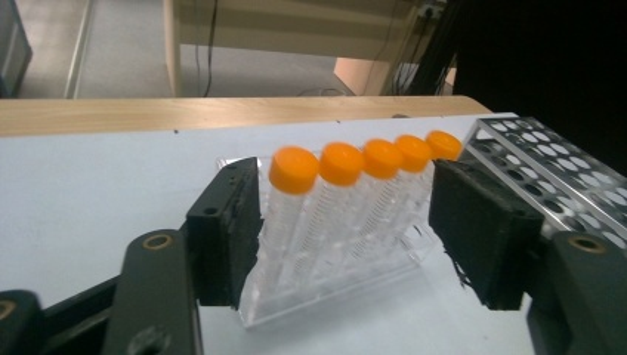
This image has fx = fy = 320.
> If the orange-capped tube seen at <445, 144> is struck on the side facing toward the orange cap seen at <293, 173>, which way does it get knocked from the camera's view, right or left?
right
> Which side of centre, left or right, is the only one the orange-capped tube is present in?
right
